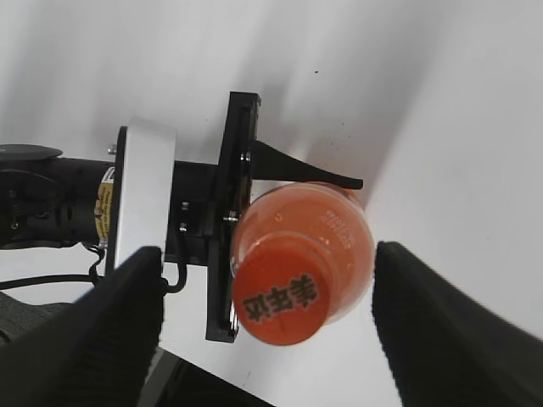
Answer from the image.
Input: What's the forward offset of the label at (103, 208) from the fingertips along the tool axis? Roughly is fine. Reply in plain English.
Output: For the fingertips to be even with the label at (103, 208), the arm must advance 0.13 m.
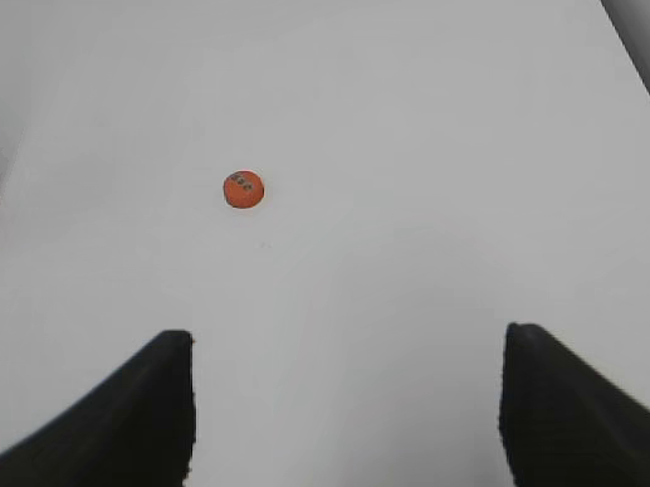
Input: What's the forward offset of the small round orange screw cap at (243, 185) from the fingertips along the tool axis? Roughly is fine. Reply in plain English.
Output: For the fingertips to be even with the small round orange screw cap at (243, 185), the arm must advance 0.34 m.
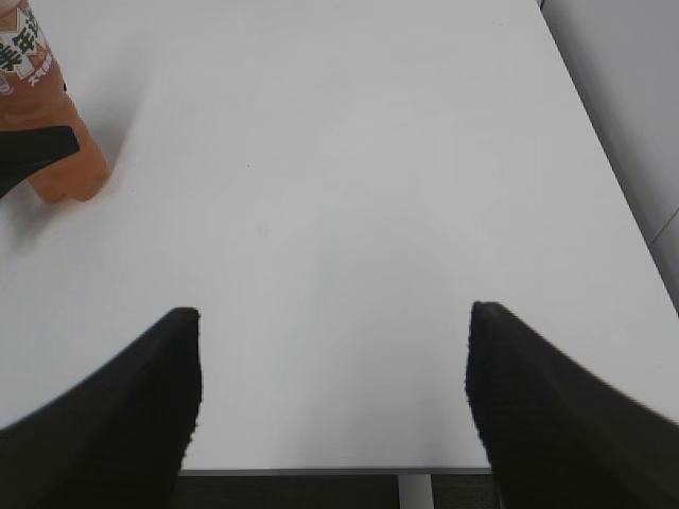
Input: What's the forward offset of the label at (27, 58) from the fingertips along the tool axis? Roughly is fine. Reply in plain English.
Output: For the fingertips to be even with the label at (27, 58), the arm must advance 0.28 m.
